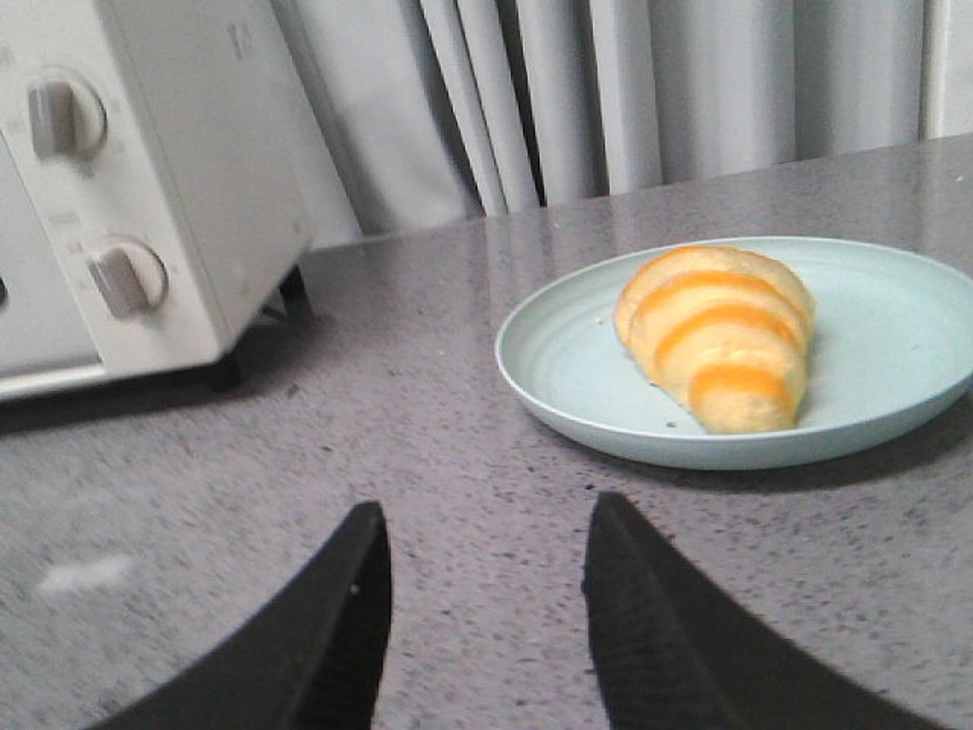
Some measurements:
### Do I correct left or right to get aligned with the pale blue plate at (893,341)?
That's right.

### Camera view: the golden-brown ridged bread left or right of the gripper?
I'm going with right.

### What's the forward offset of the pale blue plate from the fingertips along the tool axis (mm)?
199 millimetres.

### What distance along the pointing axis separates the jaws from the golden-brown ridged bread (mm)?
175 millimetres forward.

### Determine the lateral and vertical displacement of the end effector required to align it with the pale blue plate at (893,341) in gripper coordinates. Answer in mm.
Go 173 millimetres right and 38 millimetres down.

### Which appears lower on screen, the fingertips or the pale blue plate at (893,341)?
The fingertips are lower in the picture.

